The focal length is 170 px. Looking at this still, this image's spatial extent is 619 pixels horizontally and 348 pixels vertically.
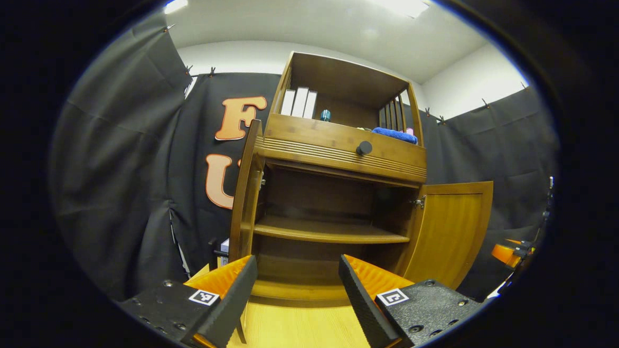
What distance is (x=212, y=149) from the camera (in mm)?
811

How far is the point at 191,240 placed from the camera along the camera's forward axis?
2.588 ft

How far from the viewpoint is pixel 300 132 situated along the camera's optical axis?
1.551 ft

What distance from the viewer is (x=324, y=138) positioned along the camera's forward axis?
0.48 meters

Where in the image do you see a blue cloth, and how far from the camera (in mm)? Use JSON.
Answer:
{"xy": [395, 134], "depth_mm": 548}

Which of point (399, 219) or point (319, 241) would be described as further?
point (399, 219)

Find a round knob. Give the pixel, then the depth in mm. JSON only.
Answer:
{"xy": [364, 148], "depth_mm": 452}

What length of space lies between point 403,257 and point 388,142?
48.6 centimetres

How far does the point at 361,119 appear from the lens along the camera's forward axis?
92.1 centimetres

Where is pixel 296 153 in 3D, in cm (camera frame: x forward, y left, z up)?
(45.8, 3.5, 6.4)

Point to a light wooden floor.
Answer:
(301, 336)

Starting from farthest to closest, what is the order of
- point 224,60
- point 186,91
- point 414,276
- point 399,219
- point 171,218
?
point 224,60 > point 186,91 > point 171,218 > point 399,219 > point 414,276

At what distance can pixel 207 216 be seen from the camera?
80.1 centimetres

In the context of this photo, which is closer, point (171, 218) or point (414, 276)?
point (414, 276)

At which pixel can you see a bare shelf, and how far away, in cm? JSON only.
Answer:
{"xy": [327, 232], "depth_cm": 54.7}

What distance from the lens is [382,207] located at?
0.75m

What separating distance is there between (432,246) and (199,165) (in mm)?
1132

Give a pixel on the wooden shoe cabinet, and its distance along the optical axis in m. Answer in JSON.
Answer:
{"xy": [311, 139], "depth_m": 0.473}

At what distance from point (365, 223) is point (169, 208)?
108.2 centimetres

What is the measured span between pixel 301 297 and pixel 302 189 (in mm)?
536

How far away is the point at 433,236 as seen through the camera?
1.278 ft

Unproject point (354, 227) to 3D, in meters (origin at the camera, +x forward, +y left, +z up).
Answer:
(0.674, -0.194, -0.261)
